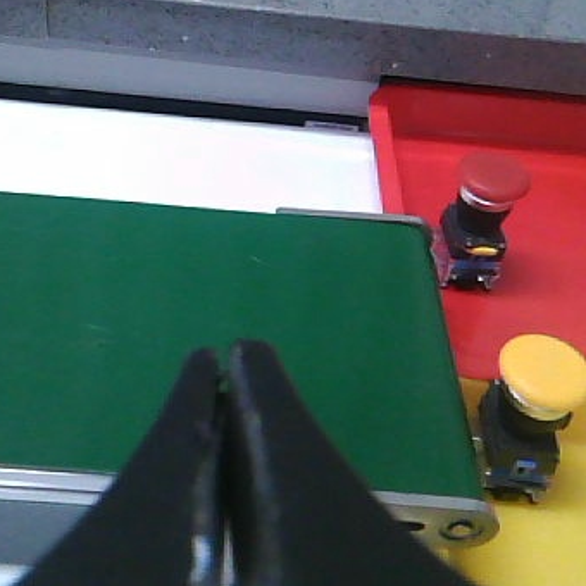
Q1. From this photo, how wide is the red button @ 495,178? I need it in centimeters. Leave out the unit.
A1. 3.5

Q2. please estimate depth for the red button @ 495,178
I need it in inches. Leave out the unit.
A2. 17.6

